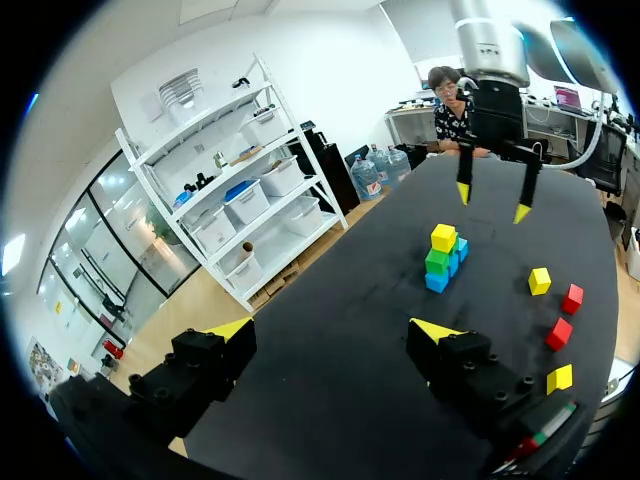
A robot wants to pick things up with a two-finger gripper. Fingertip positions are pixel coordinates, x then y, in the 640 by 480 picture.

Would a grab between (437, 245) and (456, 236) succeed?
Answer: No

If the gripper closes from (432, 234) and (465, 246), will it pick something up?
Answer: Yes

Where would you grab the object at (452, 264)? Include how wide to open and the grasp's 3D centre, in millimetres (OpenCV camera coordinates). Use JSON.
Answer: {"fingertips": [[419, 254], [465, 234]], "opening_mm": 89, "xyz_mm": [183, -1, 305]}

